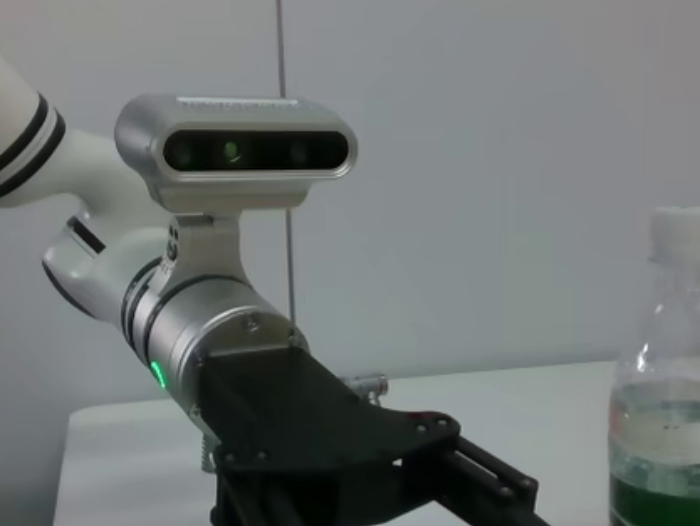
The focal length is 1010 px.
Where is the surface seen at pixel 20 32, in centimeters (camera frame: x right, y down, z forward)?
(-25.1, -17.5, 79.1)

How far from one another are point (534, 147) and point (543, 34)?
0.095 meters

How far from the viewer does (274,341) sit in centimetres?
41.5

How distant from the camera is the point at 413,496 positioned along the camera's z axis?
33.1 cm

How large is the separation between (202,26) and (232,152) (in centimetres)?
45.9

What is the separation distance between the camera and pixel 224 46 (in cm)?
82.8

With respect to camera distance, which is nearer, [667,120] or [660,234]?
[660,234]

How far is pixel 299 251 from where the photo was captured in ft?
2.848

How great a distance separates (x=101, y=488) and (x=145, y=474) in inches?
1.26

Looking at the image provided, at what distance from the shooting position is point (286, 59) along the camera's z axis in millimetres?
842

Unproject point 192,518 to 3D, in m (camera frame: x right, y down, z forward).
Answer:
(-0.088, 0.143, 0.563)

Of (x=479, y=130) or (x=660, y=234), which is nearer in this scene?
(x=660, y=234)

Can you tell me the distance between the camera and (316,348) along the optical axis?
88.0 centimetres

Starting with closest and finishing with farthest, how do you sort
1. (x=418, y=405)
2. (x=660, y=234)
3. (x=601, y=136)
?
(x=660, y=234) → (x=418, y=405) → (x=601, y=136)

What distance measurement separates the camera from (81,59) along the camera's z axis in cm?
80.4

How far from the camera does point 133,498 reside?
0.600 m

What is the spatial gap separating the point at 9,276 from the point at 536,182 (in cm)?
45.2

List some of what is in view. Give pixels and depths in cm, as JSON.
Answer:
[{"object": "bottle", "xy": [689, 481], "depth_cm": 34.1}]
